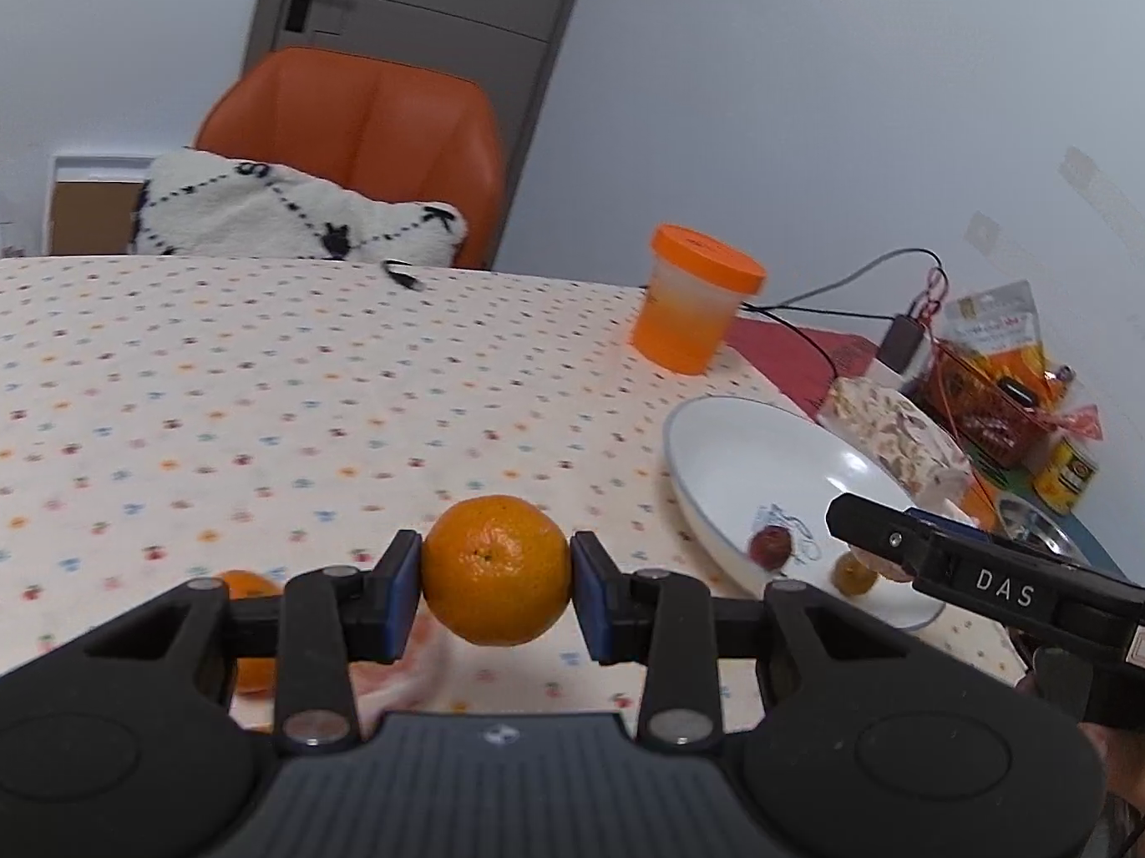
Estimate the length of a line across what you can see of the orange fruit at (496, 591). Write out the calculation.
Physical span ≈ 3.5 cm
Opposite edges: (496, 496), (496, 645)
Span in the image = 645 - 496 = 149 px
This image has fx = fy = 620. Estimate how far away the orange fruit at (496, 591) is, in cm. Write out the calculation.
Distance from the camera = focal length × physical span / span in the image = 620 × 3.5 / 149 = 14.6 cm
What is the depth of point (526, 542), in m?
0.14
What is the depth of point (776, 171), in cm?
105.4
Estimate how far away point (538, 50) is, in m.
1.63
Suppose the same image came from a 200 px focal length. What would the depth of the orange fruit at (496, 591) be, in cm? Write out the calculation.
Distance from the camera = focal length × physical span / span in the image = 200 × 3.5 / 149 = 4.7 cm
